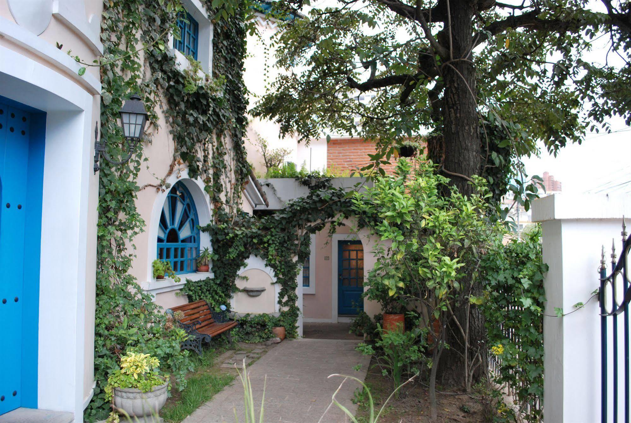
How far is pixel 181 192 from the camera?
751 cm

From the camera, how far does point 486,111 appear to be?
6.88 meters

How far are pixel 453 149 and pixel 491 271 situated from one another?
6.37 ft

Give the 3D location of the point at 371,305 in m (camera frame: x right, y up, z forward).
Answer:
(1.09, -1.82, 8.57)

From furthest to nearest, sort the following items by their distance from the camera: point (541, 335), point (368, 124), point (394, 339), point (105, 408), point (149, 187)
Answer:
point (368, 124) > point (149, 187) > point (394, 339) > point (105, 408) > point (541, 335)

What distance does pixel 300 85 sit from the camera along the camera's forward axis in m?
8.49

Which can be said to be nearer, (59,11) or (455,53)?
(59,11)

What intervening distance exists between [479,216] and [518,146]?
1859 millimetres

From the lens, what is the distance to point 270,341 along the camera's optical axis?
802 cm

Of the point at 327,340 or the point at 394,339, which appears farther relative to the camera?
the point at 327,340

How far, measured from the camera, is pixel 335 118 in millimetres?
9375

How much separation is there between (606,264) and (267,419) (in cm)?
325

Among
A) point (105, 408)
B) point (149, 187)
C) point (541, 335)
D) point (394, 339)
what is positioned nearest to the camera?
point (541, 335)

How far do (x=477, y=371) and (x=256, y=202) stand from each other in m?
6.32

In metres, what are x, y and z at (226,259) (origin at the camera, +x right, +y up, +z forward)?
(-1.65, -0.89, 8.22)

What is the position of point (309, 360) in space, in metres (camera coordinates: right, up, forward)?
(-0.09, -2.29, 6.82)

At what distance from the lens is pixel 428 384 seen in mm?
5242

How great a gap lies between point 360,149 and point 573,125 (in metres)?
7.69

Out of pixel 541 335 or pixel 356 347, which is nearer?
pixel 541 335

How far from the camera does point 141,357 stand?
4.16m

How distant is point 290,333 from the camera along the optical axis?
8.48m

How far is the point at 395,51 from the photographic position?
651cm

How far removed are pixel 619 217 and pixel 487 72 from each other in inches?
204
